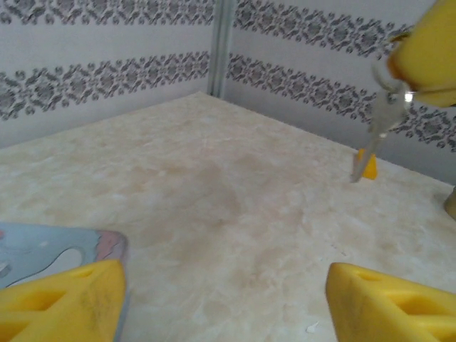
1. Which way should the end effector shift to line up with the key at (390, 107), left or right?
Right
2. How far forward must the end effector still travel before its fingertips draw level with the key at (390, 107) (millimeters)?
25 millimeters
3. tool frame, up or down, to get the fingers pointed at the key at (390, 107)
Up
